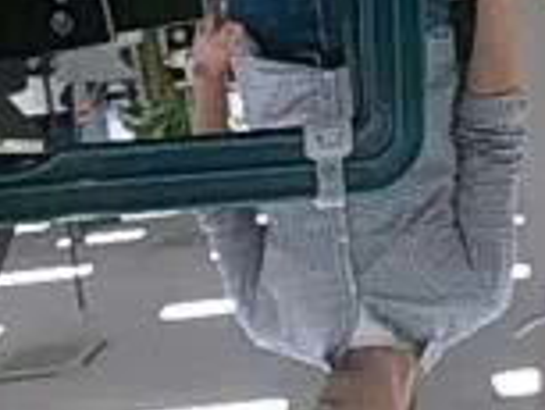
Input: Estimate the true distance between the spot at (101, 319) and the spot at (130, 369). Report lengths in m.
Output: 0.95 metres
Input: How far does the camera sit from the spot at (101, 319) (m)?
Output: 6.13 metres
Input: What is the Euclidean distance between the spot at (44, 319) and the spot at (69, 19) (m)?
Output: 6.37 metres
Input: What's the depth of the spot at (44, 319) in this frame (m)?
Output: 6.26 metres
